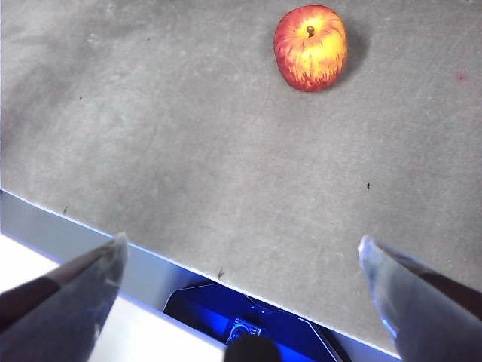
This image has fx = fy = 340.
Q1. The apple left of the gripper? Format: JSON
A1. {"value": false}

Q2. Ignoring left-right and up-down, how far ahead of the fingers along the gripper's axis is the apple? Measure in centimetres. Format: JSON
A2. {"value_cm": 23}

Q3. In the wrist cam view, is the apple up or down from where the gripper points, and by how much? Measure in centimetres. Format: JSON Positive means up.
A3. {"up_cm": 8}

